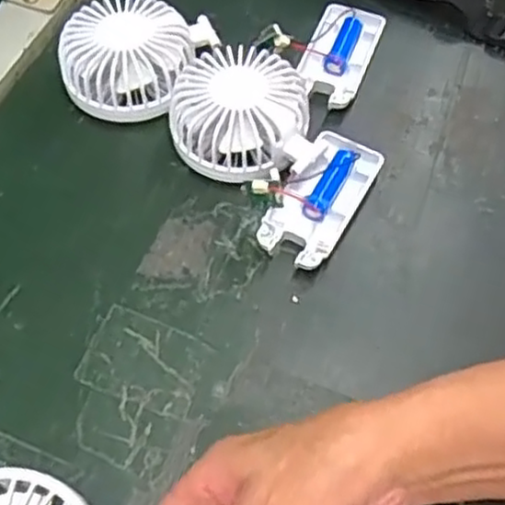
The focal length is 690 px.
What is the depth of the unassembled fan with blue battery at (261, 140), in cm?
43.1
